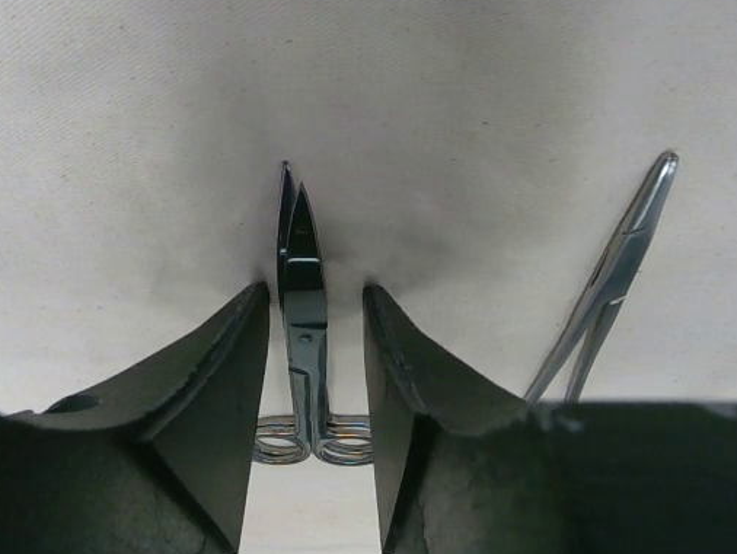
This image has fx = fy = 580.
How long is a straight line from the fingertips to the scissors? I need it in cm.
1.4
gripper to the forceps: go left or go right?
right
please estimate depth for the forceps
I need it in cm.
14.5
